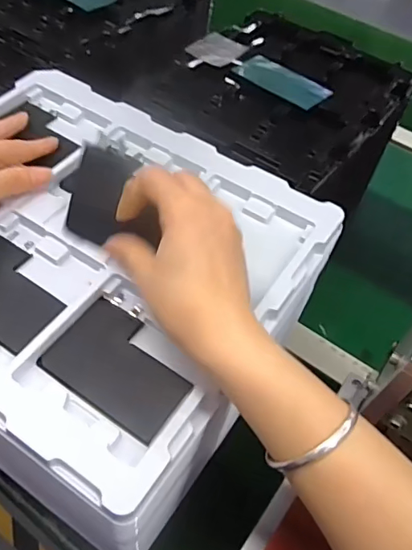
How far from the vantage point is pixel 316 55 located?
0.583m

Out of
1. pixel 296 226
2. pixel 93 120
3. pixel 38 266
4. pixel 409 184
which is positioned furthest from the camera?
pixel 409 184

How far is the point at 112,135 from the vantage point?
0.430 metres

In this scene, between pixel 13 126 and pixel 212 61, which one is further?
pixel 212 61

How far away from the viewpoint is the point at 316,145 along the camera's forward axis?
479mm

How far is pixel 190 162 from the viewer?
1.363ft

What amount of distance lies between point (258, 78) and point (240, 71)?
0.021 metres

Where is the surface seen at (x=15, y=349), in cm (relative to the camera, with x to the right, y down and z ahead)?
(-11.8, 4.6, 29.3)

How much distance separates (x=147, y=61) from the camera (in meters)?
0.607

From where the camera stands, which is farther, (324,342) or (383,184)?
(383,184)

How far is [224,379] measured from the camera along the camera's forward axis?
0.249 meters

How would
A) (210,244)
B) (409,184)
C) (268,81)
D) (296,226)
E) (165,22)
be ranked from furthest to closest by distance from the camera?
(409,184), (165,22), (268,81), (296,226), (210,244)

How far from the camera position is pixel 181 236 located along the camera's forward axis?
0.891ft

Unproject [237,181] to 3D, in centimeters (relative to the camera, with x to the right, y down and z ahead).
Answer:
(2.5, -7.6, 40.7)

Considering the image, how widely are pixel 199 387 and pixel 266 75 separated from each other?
386mm

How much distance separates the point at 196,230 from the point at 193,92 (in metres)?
0.290

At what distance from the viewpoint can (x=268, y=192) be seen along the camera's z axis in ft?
1.317

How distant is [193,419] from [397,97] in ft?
1.443

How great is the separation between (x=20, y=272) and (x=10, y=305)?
3.1cm

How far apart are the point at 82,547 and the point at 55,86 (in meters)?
0.418

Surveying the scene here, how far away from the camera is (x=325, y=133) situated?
0.493 m

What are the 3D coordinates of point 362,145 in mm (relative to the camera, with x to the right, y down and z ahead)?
(156, -128, 512)

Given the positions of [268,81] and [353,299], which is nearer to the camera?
[268,81]
